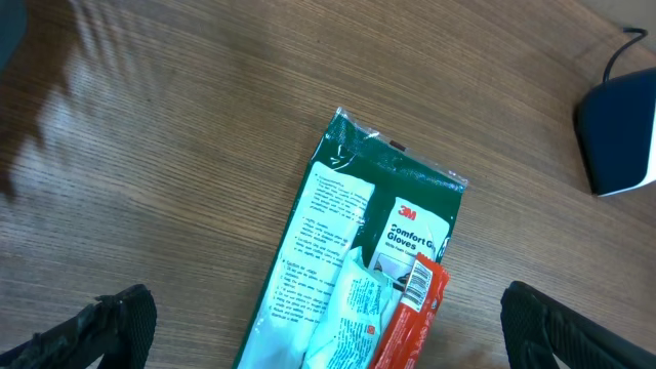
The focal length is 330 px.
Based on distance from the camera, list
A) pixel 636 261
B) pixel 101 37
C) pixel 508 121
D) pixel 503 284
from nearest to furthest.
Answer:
1. pixel 101 37
2. pixel 503 284
3. pixel 508 121
4. pixel 636 261

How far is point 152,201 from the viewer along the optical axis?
223mm

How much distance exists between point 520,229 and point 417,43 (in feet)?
0.677

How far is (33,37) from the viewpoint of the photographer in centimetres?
21.3

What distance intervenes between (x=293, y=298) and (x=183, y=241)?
0.278 ft

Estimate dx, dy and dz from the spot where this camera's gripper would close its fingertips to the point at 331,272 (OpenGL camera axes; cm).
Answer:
(0.3, -2.9, -14.7)

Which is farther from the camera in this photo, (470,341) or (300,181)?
(470,341)

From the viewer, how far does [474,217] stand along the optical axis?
1.013 ft

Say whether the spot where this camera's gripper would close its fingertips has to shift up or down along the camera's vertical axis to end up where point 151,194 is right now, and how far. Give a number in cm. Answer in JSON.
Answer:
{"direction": "up", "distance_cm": 2.8}

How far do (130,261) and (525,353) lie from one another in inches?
8.72

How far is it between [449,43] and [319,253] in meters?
0.244

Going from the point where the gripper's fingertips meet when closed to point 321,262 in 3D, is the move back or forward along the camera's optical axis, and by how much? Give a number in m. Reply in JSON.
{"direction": "forward", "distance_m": 0.146}

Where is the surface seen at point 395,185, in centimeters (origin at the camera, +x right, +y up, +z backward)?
(5.4, 0.0, -27.0)

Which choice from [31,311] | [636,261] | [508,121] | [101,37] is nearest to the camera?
[31,311]

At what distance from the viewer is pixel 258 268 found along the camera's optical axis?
0.785 ft

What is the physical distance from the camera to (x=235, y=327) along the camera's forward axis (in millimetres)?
229

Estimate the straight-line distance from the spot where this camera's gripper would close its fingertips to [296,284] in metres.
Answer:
0.144

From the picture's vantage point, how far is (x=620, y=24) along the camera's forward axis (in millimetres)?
428

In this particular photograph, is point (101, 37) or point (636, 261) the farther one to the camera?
point (636, 261)

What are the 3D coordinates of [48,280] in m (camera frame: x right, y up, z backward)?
(-0.169, -0.057, -0.199)

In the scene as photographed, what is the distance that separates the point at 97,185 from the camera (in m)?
0.214

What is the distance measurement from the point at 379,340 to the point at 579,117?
13.24 inches

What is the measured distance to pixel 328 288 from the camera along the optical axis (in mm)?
239

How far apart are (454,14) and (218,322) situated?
0.352 m

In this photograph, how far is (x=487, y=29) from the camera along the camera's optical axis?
347 mm

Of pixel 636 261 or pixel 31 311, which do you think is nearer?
pixel 31 311

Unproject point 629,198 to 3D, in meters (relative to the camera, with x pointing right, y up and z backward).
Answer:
(0.354, -0.015, -0.387)
